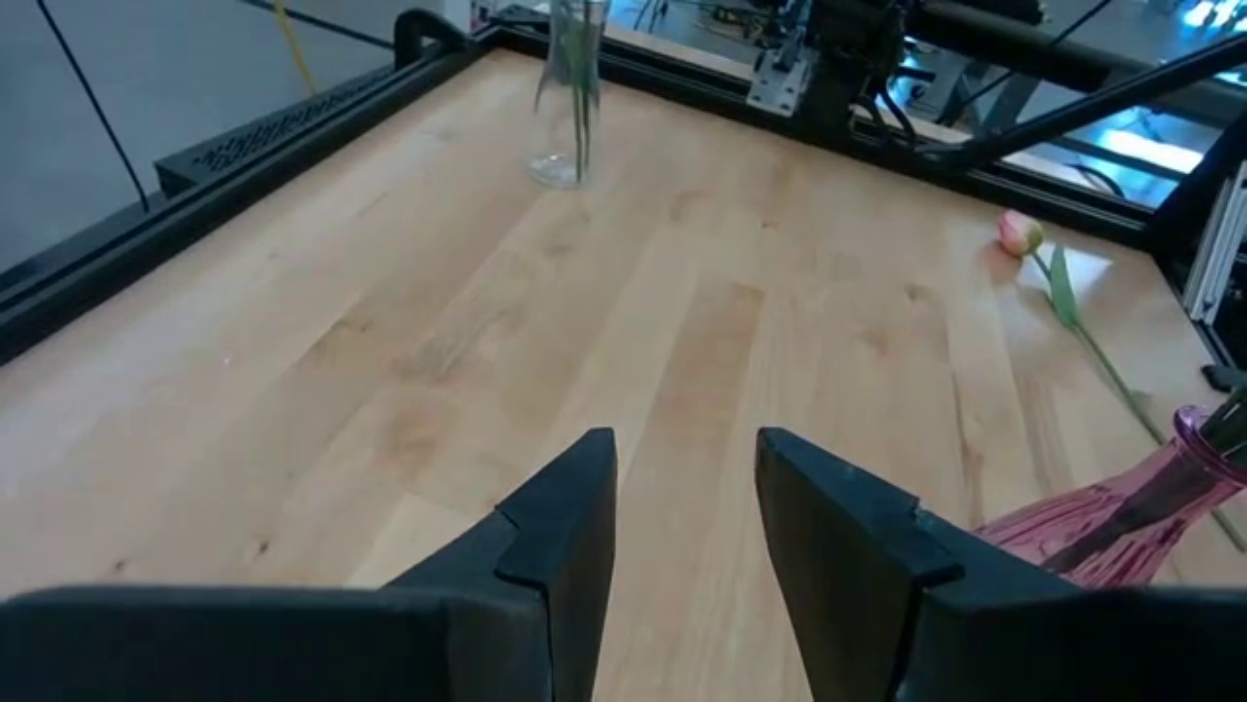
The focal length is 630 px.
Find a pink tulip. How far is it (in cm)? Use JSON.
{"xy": [1020, 240], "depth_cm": 57.0}
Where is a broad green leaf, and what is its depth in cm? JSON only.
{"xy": [1062, 291], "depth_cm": 54.9}
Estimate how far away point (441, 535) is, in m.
0.293
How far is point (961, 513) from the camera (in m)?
0.358
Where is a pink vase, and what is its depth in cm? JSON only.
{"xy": [1097, 535], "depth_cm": 24.7}
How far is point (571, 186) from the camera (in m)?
0.529
